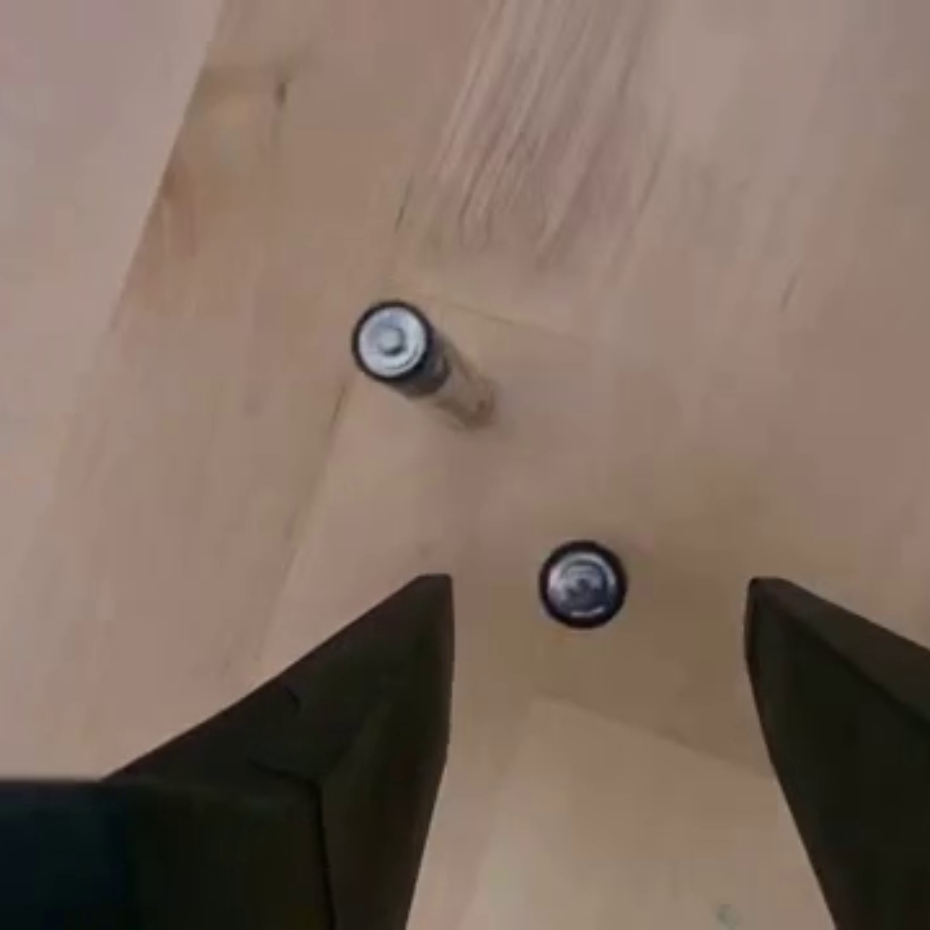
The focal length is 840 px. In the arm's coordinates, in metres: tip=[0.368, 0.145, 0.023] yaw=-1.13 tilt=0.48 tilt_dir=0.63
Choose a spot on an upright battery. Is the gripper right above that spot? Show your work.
Upright battery: pixel (582, 587)
Where the gripper would land: (614, 619)
Error right in the image ≈ -0.004 m
Error up in the image ≈ 0.004 m
Image right, in the arm's axes = (cos(yaw), sin(yaw)) = (cos(-1.13), sin(-1.13)) = (0.427, -0.904)
Image up, in the arm's axes = (-sin(yaw), cos(yaw)) = (0.904, 0.427)
Move = error right × image right + error up × image up = -0.004 × (0.427, -0.904) + 0.004 × (0.904, 0.427) = (0.002, 0.005) m
Target = tip + move = (0.368, 0.145) + (0.002, 0.005) = (0.370, 0.150) m
Length of the move = √(0.002² + 0.005²) = 0.005 m
Lined up (within 0.02 m)? 0.005 < 0.02, so yes
